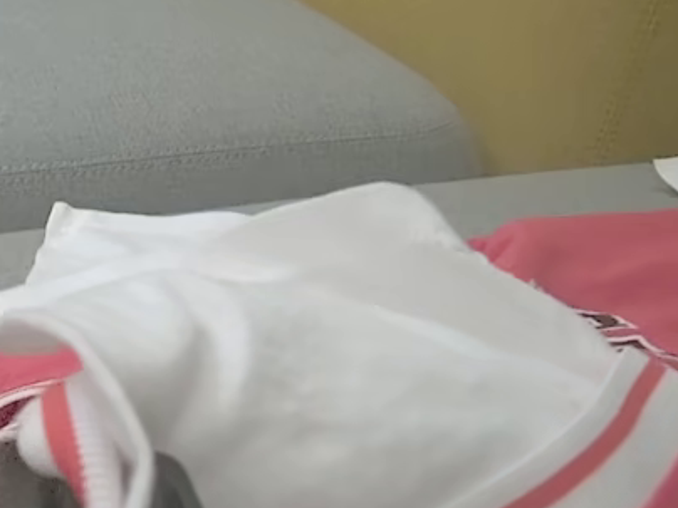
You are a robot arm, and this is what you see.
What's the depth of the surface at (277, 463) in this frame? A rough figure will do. approximately 0.11 metres
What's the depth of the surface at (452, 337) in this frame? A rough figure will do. approximately 0.15 metres
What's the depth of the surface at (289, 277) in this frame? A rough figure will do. approximately 0.14 metres
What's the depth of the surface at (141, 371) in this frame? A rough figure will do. approximately 0.10 metres
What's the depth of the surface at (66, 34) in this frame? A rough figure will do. approximately 0.63 metres
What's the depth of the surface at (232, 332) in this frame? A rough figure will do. approximately 0.11 metres
